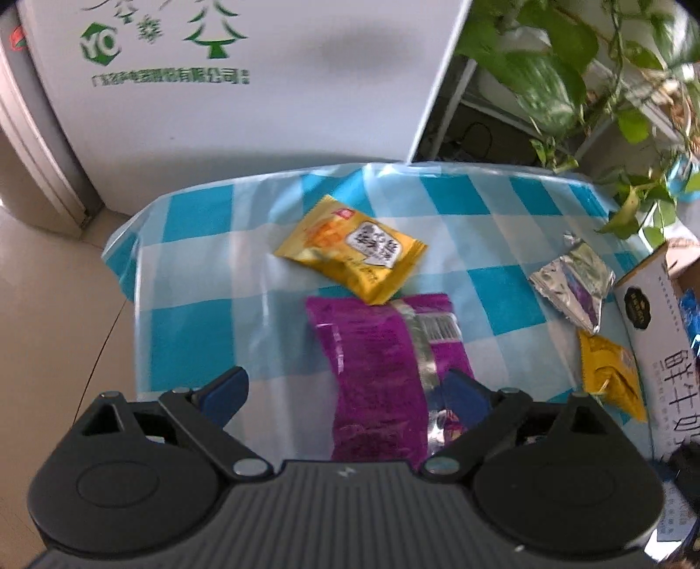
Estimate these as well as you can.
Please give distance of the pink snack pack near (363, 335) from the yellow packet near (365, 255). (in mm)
62 mm
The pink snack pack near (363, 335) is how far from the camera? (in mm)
162 mm
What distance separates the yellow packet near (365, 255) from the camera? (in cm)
20.5 cm
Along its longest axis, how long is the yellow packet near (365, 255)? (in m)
0.084 m
